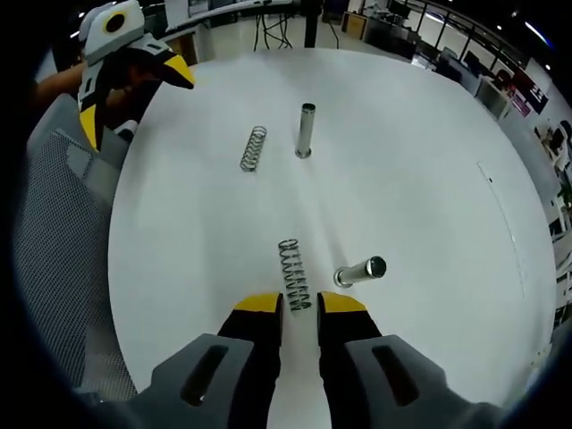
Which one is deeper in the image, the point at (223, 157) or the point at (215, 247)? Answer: the point at (223, 157)
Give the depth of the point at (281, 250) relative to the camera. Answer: around 143mm
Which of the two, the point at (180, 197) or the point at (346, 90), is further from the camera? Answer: the point at (346, 90)
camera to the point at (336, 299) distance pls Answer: around 92mm
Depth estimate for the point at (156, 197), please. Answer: around 159mm
